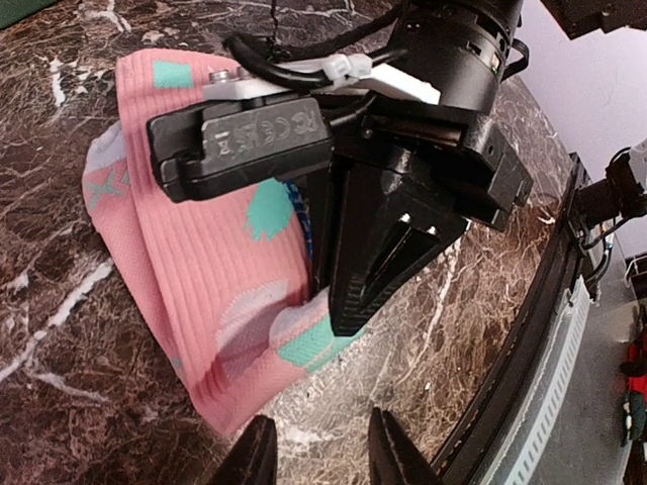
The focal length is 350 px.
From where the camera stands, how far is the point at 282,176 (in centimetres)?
10.1

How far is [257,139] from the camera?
90 mm

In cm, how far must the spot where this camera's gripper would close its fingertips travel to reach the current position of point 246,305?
6.7

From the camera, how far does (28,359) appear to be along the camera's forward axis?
0.107m

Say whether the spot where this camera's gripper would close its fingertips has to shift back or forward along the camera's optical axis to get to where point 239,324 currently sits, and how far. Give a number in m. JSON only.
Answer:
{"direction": "forward", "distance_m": 0.051}

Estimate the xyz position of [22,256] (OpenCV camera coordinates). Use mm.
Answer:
(-132, 5, 118)

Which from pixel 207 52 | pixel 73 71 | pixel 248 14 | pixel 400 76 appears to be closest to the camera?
pixel 400 76

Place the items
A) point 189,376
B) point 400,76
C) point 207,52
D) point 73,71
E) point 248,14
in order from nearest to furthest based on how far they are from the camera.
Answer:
1. point 400,76
2. point 189,376
3. point 73,71
4. point 207,52
5. point 248,14

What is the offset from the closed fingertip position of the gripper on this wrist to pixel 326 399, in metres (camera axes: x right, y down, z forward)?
(0.003, 0.029, 0.077)

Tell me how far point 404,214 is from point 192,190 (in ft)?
0.257

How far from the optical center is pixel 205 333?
0.134 meters

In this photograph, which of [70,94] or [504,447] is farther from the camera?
[504,447]

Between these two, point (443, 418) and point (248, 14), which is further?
point (248, 14)

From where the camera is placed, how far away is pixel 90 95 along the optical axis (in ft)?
0.503

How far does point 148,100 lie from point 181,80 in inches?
0.92

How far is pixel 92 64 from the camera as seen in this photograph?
6.23 inches

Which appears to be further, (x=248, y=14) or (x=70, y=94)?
(x=248, y=14)

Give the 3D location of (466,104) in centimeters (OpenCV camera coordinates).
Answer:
(5.9, -5.4, 11.9)

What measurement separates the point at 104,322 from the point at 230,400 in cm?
6.5

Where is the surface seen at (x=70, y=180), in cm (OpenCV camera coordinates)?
(-11.9, -3.1, 13.8)

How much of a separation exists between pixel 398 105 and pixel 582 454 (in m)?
0.451

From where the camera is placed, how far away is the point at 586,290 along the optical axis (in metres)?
0.377

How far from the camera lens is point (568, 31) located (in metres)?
0.112

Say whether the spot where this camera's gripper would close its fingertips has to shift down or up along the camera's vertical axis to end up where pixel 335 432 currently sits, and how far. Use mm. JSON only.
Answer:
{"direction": "down", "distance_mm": 47}

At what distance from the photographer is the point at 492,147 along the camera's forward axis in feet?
0.321

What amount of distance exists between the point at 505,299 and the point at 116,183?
296 millimetres

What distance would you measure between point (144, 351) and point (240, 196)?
8.2 cm
